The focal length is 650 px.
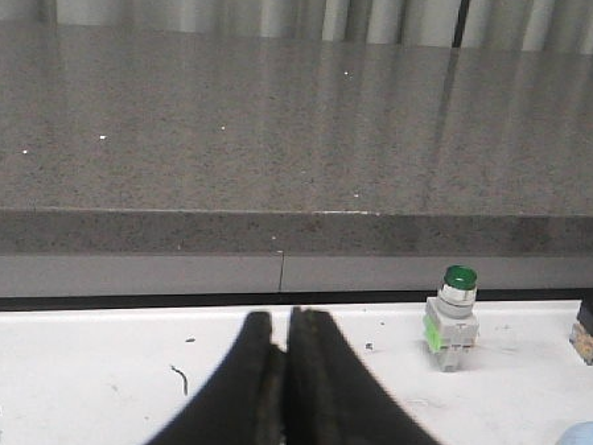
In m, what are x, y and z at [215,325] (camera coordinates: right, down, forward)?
(-0.067, 0.086, 0.542)

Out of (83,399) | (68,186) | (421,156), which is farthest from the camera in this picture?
(421,156)

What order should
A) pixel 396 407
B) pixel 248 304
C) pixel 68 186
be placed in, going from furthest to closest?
1. pixel 248 304
2. pixel 68 186
3. pixel 396 407

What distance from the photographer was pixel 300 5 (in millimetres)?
1111

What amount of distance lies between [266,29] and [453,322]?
74.1 centimetres

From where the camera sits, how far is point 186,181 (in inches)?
22.09

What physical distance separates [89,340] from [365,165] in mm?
297

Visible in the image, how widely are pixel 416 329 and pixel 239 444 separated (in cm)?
50.5

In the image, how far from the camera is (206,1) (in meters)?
1.073

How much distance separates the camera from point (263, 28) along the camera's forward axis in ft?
3.578

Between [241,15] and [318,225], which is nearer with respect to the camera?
[318,225]

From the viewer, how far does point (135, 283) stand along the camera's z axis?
551 millimetres

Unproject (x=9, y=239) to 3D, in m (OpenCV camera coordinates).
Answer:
(-0.222, 0.013, 0.504)

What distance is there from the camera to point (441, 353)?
0.511 m

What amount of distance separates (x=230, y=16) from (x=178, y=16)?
0.093 meters

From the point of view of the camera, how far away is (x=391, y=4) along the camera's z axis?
111.1cm

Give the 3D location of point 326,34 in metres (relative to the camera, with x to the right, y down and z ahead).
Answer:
(0.052, -0.324, 1.114)

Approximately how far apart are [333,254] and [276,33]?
649 millimetres

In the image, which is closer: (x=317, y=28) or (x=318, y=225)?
(x=318, y=225)

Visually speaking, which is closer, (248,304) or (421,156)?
(248,304)

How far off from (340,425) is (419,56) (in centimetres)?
105.1

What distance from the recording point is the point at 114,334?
0.520m

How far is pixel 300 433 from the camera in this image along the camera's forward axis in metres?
0.093
